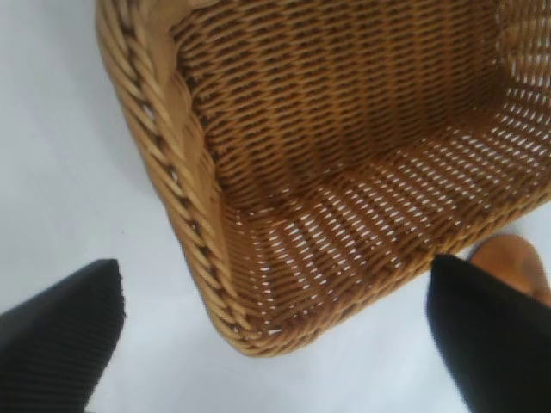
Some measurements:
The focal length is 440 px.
When pixel x=92, y=156 and pixel x=183, y=292 are compared by distance to the camera, the closer is pixel x=92, y=156.
Taking depth into account, pixel x=92, y=156 and pixel x=183, y=292 are 107 mm apart.
Pixel x=390, y=135 is at a depth of 304 mm.
Comparing pixel x=111, y=14 with pixel x=367, y=20, the nearer to the camera is pixel x=111, y=14.
The distance between the camera and pixel x=111, y=118 comes out to 231 mm.
The distance from the camera to pixel x=145, y=242 is 265 mm.
